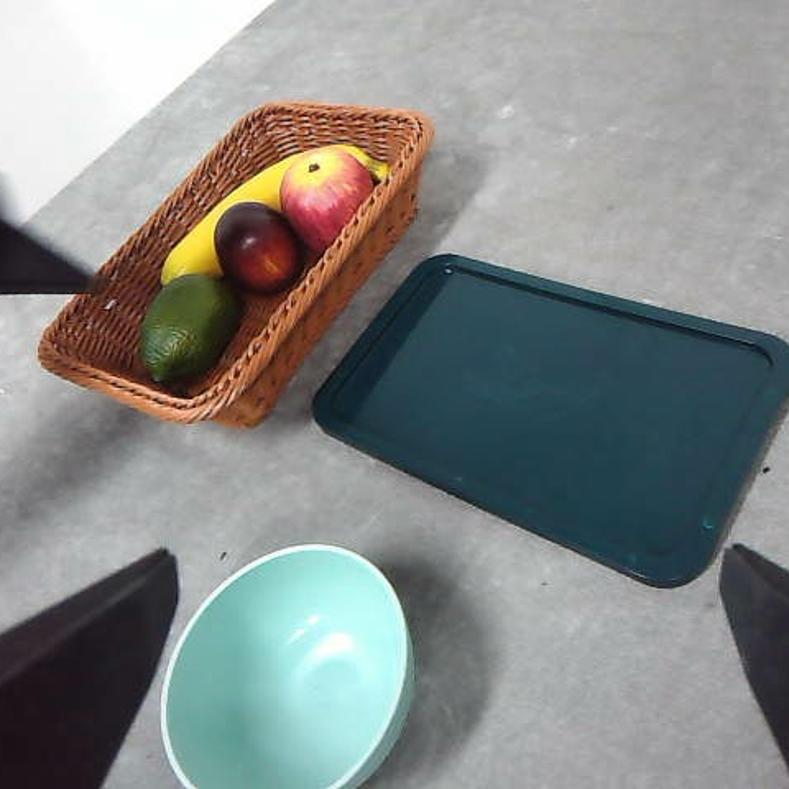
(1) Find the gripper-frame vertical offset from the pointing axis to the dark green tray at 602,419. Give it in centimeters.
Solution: down: 9.7
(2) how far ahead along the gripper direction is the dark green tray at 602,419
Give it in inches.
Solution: 11.3
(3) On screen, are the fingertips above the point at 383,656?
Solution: yes
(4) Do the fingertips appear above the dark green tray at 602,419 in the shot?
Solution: no
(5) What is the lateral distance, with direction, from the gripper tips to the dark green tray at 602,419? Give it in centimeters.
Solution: right: 8.8
